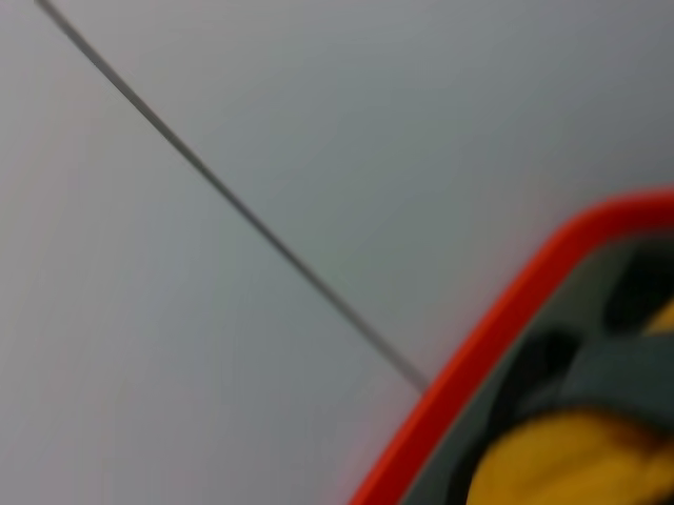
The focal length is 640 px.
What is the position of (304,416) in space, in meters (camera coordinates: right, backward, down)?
(-0.012, -0.316, 0.079)

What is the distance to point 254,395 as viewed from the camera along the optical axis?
307mm

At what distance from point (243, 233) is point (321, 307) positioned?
0.053m

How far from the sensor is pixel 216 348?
30.0cm

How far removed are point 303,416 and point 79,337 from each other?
0.111 meters

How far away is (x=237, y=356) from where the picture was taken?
0.994ft

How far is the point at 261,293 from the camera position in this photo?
0.304 m

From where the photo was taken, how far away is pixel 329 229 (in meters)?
0.310

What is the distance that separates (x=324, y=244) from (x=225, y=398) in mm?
87

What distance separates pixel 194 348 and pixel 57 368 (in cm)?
5.8

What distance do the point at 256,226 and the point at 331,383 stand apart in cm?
8.6

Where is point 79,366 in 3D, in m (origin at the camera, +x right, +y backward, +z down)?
(-0.109, -0.282, 0.049)

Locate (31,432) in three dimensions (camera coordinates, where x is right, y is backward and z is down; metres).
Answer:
(-0.128, -0.279, 0.077)

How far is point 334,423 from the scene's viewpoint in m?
0.320

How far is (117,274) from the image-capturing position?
0.284m

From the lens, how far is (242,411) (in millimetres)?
306

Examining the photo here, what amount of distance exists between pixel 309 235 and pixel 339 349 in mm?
59

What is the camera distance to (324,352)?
316 millimetres
